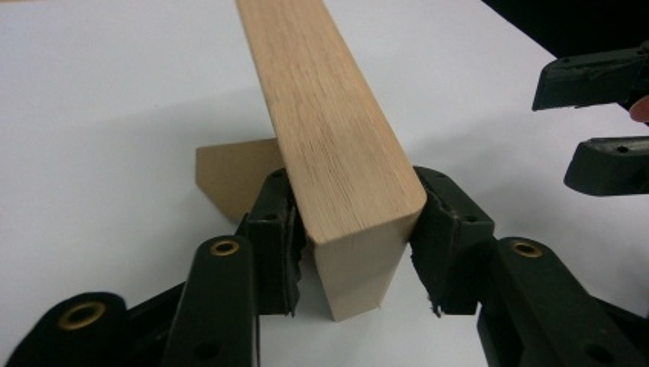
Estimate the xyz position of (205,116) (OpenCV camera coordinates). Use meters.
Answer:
(-0.081, -0.046, 0.226)

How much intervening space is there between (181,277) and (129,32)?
0.201 m

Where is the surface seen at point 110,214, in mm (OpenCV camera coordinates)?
(-112, 16, 173)

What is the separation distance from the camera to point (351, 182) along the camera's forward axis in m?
0.071

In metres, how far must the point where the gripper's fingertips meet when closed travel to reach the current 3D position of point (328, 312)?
0.090

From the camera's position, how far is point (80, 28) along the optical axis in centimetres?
24.2

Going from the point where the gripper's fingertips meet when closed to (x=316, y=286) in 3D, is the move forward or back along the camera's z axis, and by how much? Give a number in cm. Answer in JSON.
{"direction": "forward", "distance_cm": 6.7}

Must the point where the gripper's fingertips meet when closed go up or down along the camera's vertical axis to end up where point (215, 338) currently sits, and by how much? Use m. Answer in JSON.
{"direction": "down", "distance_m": 0.021}

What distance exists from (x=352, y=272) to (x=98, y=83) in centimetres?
22.1

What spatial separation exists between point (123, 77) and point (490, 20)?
1.492 feet

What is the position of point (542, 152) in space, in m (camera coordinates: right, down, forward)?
(0.202, -0.029, 0.306)

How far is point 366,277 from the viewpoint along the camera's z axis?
0.341 feet

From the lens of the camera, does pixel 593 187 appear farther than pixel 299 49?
Yes

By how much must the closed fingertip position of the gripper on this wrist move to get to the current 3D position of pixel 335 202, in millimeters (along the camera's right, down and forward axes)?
(-7, 2, -42)

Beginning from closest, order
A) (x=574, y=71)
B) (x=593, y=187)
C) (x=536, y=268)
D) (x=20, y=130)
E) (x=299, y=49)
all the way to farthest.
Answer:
(x=536, y=268)
(x=299, y=49)
(x=593, y=187)
(x=574, y=71)
(x=20, y=130)

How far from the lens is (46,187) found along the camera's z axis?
0.172 m

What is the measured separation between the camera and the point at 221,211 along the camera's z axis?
0.189 meters

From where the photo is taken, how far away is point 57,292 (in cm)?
14.7

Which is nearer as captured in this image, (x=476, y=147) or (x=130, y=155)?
(x=130, y=155)

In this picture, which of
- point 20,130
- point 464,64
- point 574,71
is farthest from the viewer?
point 464,64

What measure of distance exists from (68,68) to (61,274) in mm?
146

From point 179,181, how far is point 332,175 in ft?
0.491

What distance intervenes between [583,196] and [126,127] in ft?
1.179

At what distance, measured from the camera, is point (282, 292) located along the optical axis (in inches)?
3.03

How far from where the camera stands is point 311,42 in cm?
9.1

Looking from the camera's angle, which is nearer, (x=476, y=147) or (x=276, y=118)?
(x=276, y=118)

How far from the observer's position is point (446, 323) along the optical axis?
0.186m
